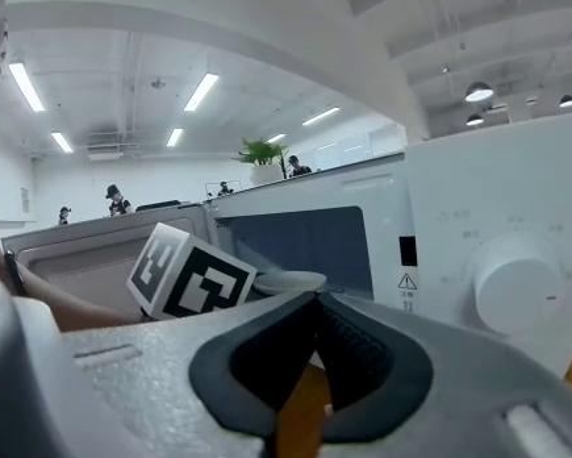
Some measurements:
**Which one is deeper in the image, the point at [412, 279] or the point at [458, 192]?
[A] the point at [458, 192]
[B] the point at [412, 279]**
B

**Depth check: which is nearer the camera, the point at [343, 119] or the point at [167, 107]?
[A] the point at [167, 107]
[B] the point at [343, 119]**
A

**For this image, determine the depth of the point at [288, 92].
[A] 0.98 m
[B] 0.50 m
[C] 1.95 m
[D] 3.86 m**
D

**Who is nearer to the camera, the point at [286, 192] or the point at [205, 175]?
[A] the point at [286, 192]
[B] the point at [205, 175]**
A

